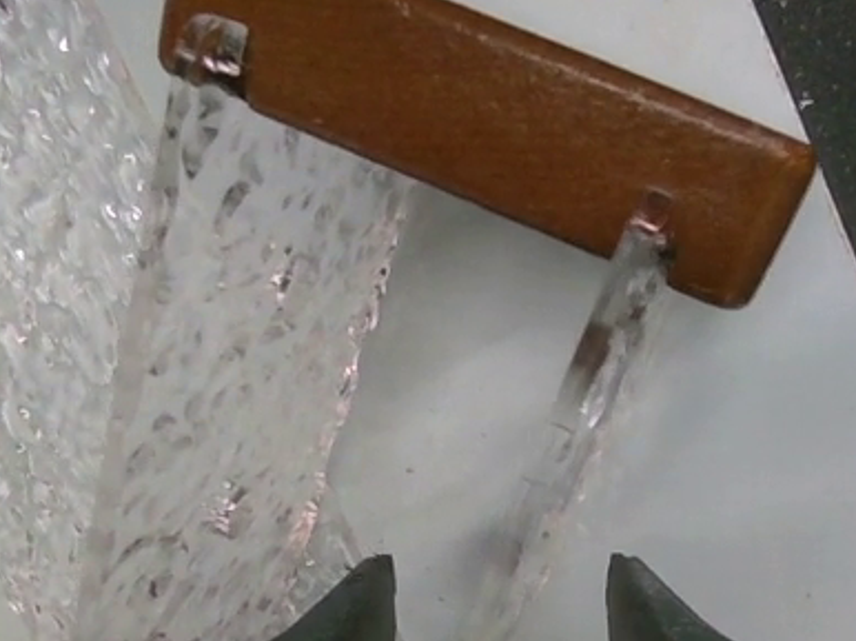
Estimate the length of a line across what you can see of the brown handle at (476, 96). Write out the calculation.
Real size ≈ 1.9 cm
Opposite edges: (439, 187), (506, 25)
Size in pixels = sqrt((506 - 439)^2 + (187 - 25)^2) = 175 px
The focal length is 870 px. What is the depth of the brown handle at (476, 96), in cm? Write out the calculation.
Distance = focal length * real size / size in pixels = 870 * 1.9 / 175 = 9.4 cm
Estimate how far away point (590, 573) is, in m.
0.186
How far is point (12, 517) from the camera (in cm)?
23.8
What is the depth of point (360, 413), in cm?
19.1
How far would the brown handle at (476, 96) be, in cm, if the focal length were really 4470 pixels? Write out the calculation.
Distance = focal length * real size / size in pixels = 4470 * 1.9 / 175 = 48.5 cm
